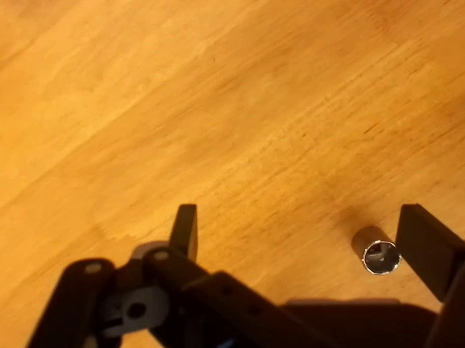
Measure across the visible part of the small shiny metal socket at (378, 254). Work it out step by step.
True size ≈ 3.6 cm
Opposite edges: (362, 228), (389, 272)
Size in pixels = √((389 − 362)² + (272 − 228)²) = 52 px
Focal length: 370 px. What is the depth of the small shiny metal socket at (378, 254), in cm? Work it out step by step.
Distance = focal length × true size ÷ size in pixels = 370 × 3.6 ÷ 52 = 25.6 cm
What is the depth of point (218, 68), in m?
0.27
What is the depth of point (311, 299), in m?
0.30
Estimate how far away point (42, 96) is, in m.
0.28
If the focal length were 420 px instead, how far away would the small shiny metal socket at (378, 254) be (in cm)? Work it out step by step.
Distance = focal length × true size ÷ size in pixels = 420 × 3.6 ÷ 52 = 29.1 cm
